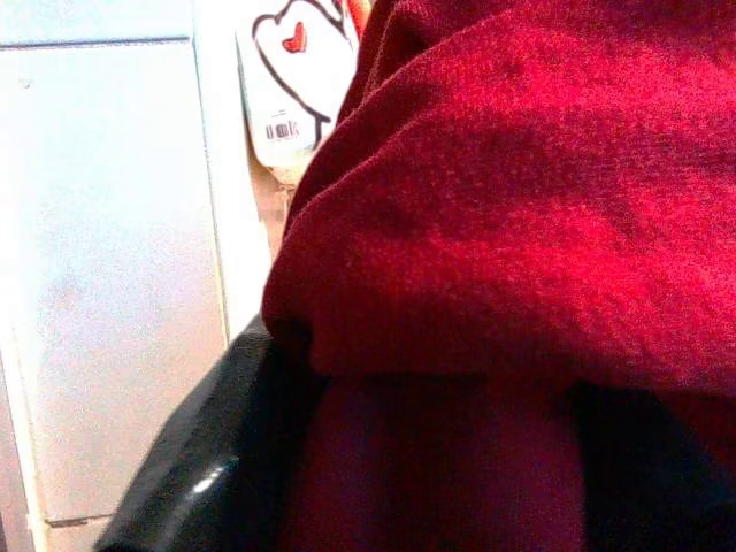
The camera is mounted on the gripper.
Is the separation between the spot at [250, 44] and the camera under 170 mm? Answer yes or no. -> No.
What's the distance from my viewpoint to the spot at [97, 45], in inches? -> 10.4
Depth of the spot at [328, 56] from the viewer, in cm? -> 31.6
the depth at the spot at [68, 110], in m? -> 0.264
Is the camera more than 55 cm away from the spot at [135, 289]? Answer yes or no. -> No.
